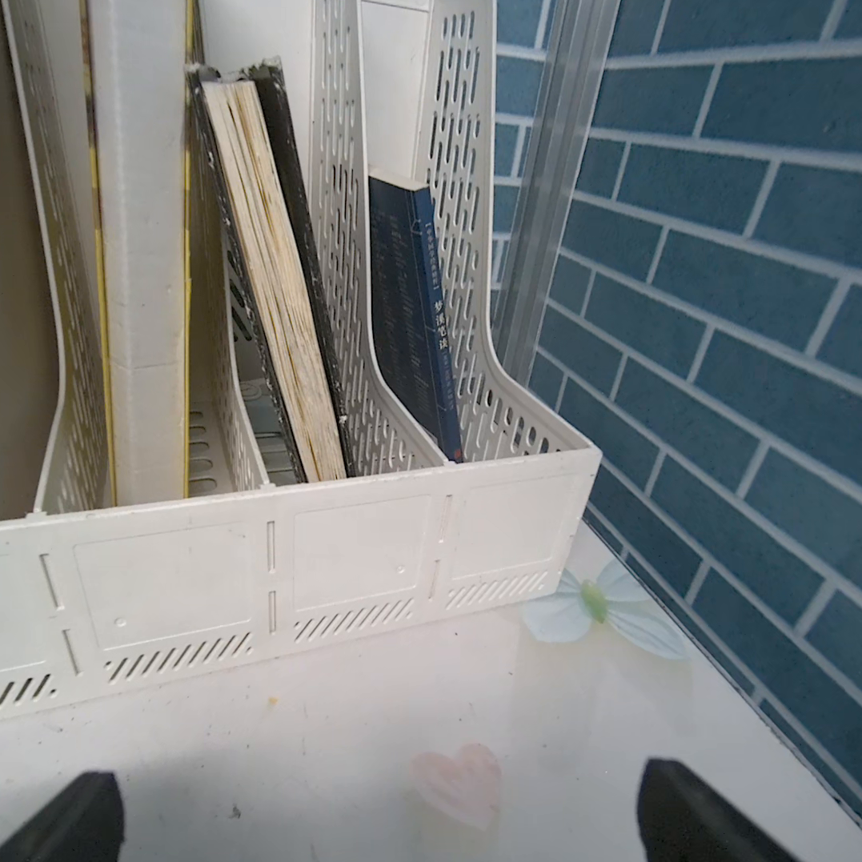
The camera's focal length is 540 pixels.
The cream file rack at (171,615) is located 15.3 cm from the end effector's fingertips.
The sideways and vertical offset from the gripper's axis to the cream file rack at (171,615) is 8.2 cm left and 6.1 cm down.
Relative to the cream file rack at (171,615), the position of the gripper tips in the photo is lower.
